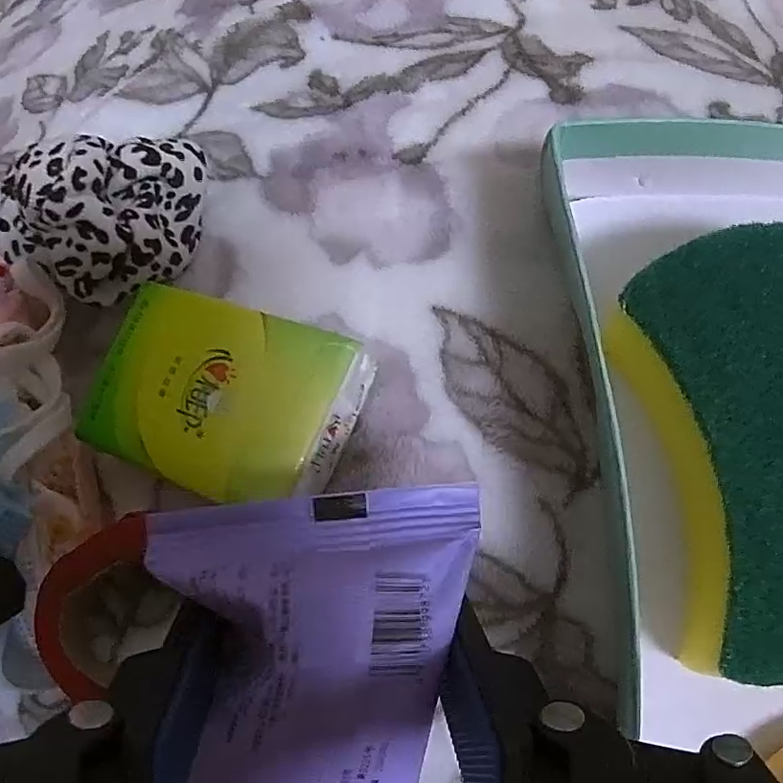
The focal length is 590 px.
If the camera swivels sideways, in which direction, right or left, does the scrunchie get centred before it is lost? -> left
If the picture were mirrored top-to-bottom, would the purple packet seen at [318, 654] then sit nearer the bottom edge than the green tissue pack? -> no
If the photo is rotated 180 degrees, on which side of the scrunchie does the purple packet seen at [318, 654] appear, left or right? -> left
Which way should the gripper drift, right or left, to steer clear of the green tissue pack? -> right
